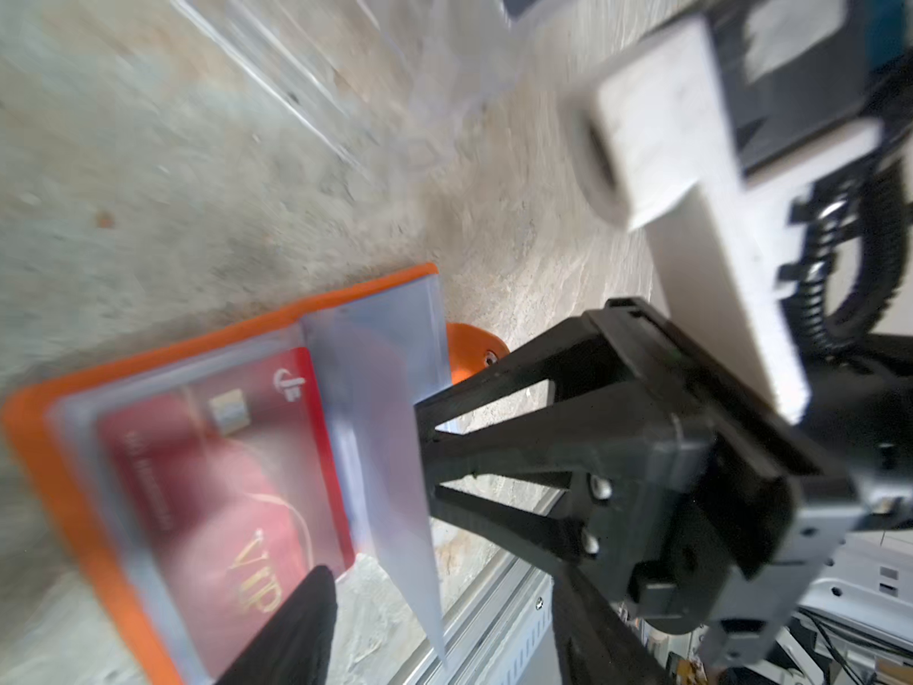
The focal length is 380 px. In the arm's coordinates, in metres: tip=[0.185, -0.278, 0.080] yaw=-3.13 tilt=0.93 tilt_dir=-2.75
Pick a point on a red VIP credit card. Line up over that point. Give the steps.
Red VIP credit card: pixel (229, 475)
Going straight down, the gripper lands at: (285, 497)
Offset right in the picture ≈ -0.018 m
Offset up in the picture ≈ 0.014 m
Picture right, in the arm's axes = (cos(yaw), sin(yaw)) = (cos(-3.13), sin(-3.13)) = (-1.000, -0.012)
Picture up, in the arm's axes = (-sin(yaw), cos(yaw)) = (0.012, -1.000)
Move = offset right * picture right + offset up * picture up = -0.018 * (-1.000, -0.012) + 0.014 * (0.012, -1.000) = (0.018, -0.014) m
Target = tip + move = (0.185, -0.278) + (0.018, -0.014) = (0.203, -0.292) m
Length of the move = sqrt(0.018^2 + (-0.014)^2) = 0.023 m
Lined up before moving (within 0.02 m)? 0.023 >= 0.02, so no
